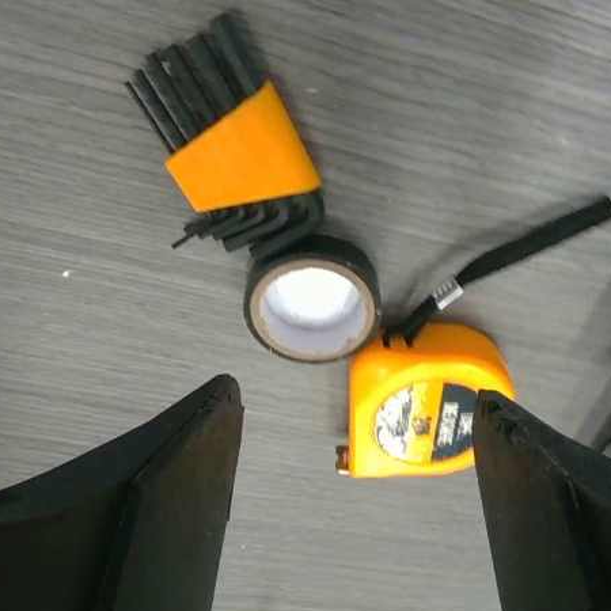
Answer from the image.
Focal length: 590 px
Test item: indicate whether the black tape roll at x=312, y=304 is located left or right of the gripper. left
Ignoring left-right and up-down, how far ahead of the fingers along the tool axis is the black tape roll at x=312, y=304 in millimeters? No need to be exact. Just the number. 41
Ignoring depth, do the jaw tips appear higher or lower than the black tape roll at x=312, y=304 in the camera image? lower
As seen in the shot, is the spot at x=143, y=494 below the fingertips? yes
